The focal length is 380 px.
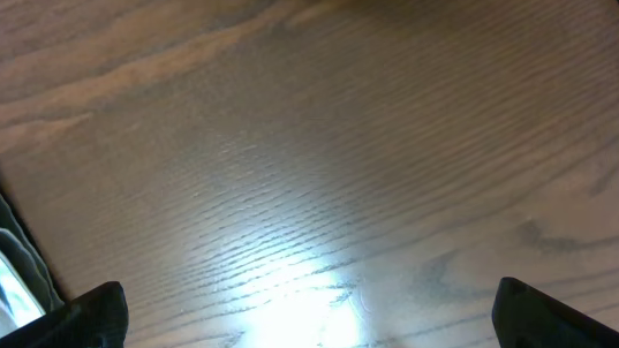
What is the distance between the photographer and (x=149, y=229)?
0.256 metres

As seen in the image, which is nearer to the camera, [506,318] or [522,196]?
[506,318]

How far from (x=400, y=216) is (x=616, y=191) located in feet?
0.483

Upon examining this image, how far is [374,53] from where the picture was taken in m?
0.234

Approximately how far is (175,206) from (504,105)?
0.743ft

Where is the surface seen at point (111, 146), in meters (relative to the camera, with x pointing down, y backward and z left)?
(-0.018, -0.244, 0.131)

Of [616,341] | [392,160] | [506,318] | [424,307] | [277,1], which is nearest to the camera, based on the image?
[616,341]

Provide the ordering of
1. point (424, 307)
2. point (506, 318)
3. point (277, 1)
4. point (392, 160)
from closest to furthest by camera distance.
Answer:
1. point (506, 318)
2. point (277, 1)
3. point (392, 160)
4. point (424, 307)

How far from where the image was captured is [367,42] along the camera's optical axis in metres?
0.233

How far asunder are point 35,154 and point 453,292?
0.302 meters

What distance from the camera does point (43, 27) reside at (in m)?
0.229

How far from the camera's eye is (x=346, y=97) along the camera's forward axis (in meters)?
0.239

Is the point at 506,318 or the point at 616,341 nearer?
the point at 616,341

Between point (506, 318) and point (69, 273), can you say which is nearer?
point (506, 318)

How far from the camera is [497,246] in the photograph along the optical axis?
260 mm

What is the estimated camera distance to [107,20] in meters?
0.229

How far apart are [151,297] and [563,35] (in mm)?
325

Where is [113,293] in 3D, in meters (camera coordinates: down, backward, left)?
(0.029, -0.090, 0.048)

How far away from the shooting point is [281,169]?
0.248 m

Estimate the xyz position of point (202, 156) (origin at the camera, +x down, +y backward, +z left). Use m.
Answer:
(-0.012, -0.246, 0.071)

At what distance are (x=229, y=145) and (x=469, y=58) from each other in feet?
0.533

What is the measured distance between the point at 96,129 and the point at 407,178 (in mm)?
207

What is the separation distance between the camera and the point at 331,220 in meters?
0.256
